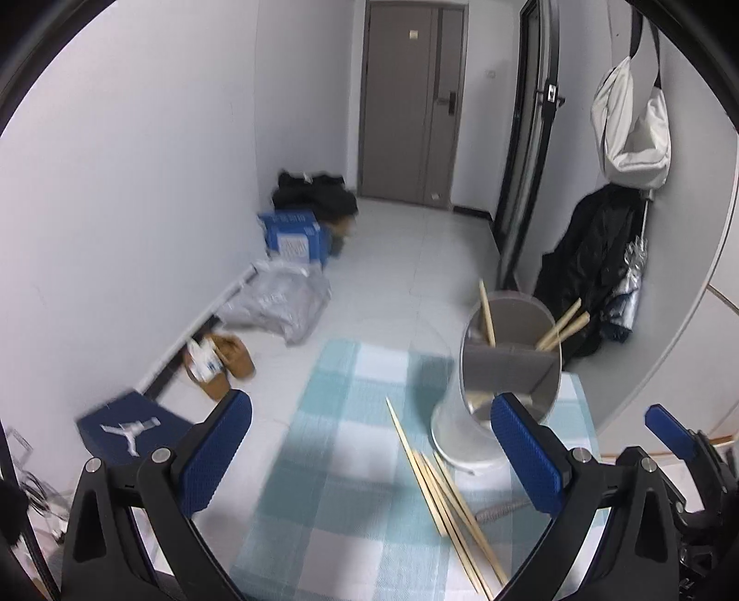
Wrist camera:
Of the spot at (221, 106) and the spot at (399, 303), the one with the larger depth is the spot at (399, 303).
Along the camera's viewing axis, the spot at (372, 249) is 5 feet out.
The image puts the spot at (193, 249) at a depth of 3 feet.
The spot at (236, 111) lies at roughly 3 feet from the camera.
